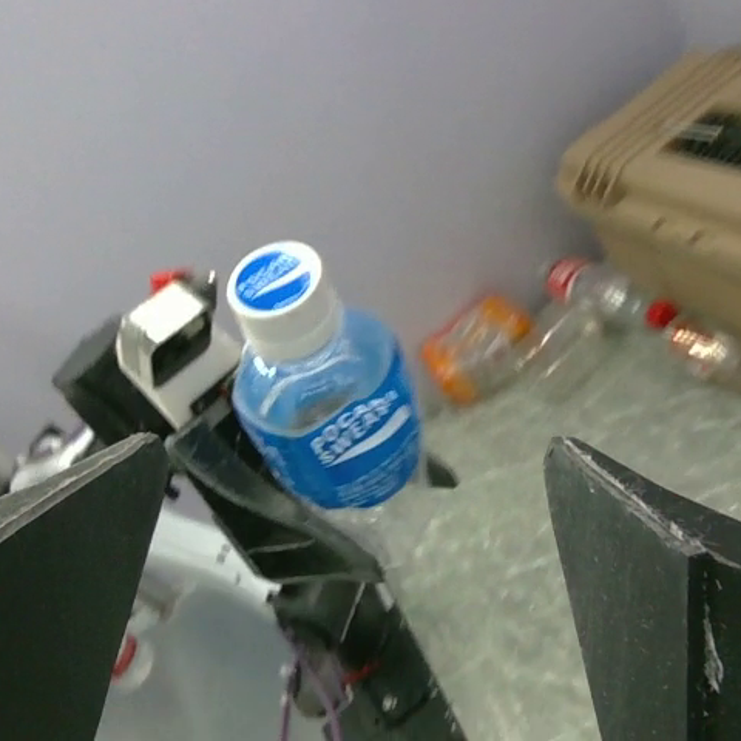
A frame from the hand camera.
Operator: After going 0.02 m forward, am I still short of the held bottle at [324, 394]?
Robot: Yes
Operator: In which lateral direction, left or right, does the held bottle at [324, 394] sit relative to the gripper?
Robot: Left
